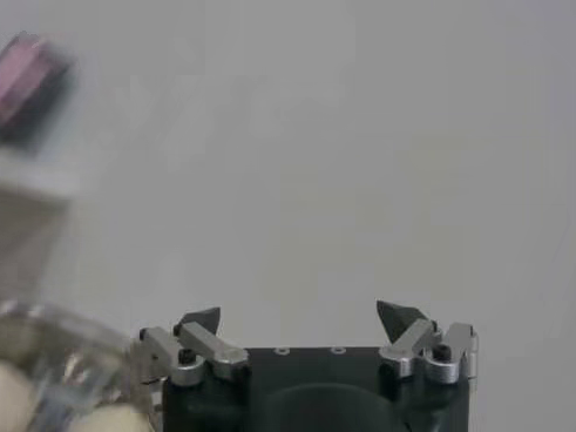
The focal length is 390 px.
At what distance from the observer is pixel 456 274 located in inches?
17.46

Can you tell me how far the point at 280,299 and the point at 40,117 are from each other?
31.77 inches

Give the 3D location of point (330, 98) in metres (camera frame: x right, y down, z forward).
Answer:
(0.064, -0.180, 0.595)

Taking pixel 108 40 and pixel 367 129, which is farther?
pixel 108 40

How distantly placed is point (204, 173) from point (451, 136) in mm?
397

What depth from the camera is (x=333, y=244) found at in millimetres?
525

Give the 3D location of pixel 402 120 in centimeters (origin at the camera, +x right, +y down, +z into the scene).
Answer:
(15.5, -12.9, 52.6)

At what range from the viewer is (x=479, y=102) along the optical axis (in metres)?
0.49

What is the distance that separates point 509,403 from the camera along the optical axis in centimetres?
40.1

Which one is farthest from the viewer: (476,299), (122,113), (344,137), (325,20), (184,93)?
(122,113)

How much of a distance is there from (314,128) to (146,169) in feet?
1.15

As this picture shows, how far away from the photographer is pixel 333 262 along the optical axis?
0.52 meters

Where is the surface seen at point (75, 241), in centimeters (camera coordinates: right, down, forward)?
(-43.0, 5.1, 77.2)

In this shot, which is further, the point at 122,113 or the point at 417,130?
the point at 122,113

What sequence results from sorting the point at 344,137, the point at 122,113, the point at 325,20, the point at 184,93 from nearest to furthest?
the point at 344,137 < the point at 325,20 < the point at 184,93 < the point at 122,113

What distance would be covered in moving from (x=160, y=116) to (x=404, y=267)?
0.56 m

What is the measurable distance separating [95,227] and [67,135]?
28.4 centimetres

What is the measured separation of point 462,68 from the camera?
1.668 ft

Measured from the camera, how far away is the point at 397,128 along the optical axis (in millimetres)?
527

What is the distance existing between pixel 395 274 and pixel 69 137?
801mm

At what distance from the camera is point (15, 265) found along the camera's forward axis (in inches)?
32.88

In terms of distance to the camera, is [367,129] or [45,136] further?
[45,136]

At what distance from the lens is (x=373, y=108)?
55.3cm
